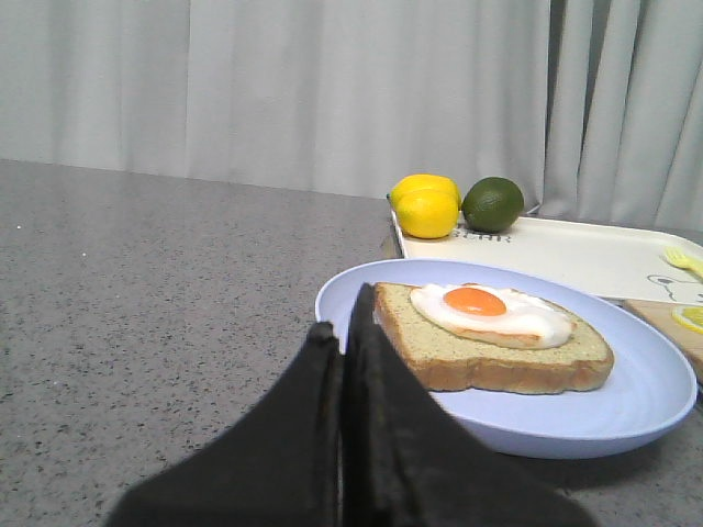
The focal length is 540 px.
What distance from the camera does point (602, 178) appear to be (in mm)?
790

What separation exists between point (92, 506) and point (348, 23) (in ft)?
2.125

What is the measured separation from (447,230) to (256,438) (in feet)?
1.776

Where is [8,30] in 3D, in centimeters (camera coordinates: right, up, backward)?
(-45.1, 27.4, -70.9)

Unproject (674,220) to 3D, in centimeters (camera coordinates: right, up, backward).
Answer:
(48.8, 2.9, -82.2)

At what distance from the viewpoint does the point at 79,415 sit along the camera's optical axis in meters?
0.261

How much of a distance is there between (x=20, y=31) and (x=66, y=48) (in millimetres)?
61

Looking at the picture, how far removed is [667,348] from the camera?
1.095 ft

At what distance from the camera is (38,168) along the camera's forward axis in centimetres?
73.9

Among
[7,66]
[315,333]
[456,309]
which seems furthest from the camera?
[7,66]

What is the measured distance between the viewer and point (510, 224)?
2.133 feet

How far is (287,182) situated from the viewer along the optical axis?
2.569 ft

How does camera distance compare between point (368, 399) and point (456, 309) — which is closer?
point (368, 399)

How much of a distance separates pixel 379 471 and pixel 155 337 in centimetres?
30.3

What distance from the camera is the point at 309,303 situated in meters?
0.414

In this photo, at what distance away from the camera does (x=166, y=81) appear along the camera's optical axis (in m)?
0.731

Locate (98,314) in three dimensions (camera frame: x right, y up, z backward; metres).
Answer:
(-0.168, -0.050, -0.359)

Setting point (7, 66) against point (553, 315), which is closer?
point (553, 315)

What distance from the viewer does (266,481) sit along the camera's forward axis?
0.186ft

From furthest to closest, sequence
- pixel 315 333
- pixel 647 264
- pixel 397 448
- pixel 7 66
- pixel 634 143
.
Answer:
pixel 634 143, pixel 7 66, pixel 647 264, pixel 315 333, pixel 397 448

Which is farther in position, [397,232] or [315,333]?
[397,232]

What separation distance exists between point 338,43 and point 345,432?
696mm

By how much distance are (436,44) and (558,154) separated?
9.22 inches
